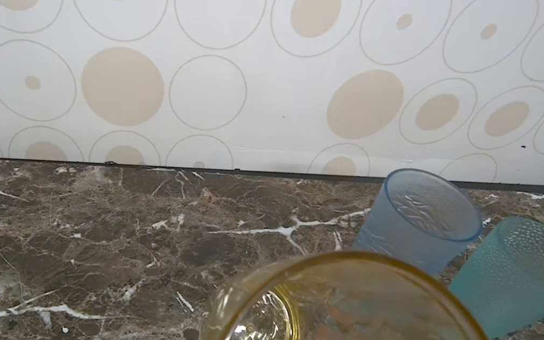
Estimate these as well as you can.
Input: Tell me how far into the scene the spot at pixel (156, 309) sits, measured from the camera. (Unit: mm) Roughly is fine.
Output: 349
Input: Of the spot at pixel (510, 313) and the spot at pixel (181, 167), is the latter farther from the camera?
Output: Yes.
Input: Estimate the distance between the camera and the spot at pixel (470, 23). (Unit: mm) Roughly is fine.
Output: 499
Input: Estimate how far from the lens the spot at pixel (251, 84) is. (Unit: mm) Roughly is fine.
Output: 486
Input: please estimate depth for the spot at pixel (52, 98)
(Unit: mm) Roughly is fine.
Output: 426
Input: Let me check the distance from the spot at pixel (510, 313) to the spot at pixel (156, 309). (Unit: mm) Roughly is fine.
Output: 343
